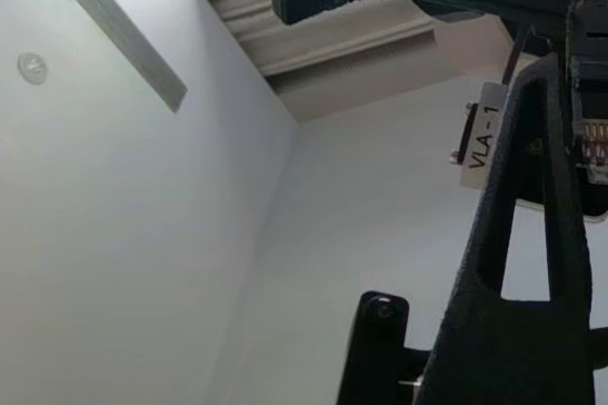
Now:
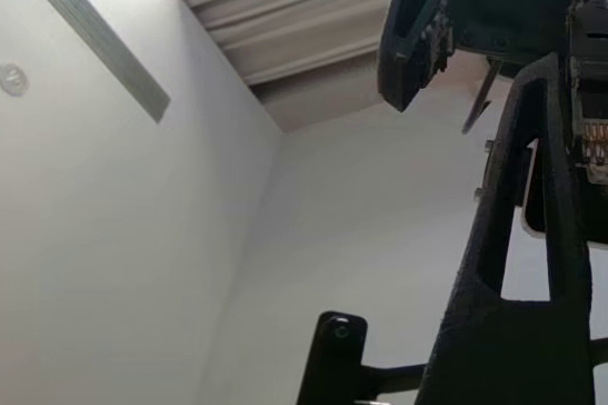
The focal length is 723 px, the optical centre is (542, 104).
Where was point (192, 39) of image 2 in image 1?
[209, 29]
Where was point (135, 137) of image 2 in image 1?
[153, 126]
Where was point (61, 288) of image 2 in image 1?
[81, 276]
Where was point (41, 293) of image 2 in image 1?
[61, 280]
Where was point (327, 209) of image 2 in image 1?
[342, 200]
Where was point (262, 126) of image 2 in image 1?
[278, 117]
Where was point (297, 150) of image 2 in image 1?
[312, 141]
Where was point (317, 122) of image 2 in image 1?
[332, 114]
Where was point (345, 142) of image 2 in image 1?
[359, 134]
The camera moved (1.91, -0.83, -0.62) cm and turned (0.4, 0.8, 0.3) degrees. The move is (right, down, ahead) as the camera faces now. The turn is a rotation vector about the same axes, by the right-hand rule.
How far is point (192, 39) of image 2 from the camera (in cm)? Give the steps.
In image 1: (209, 29)
Lens distortion: small
Corrected for the turn = (209, 29) rotated by (-0.4, -0.8, -0.3) degrees = (197, 35)
Parallax in x = 197 − 192 = 5 px, too small to triangulate
Depth ≈ 264.6 cm
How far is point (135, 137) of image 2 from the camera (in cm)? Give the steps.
In image 1: (153, 126)
Lens distortion: small
Corrected for the turn = (153, 126) rotated by (-0.4, -0.8, -0.3) degrees = (140, 133)
Parallax in x = 140 − 135 = 5 px, too small to triangulate
Depth ≈ 222.5 cm
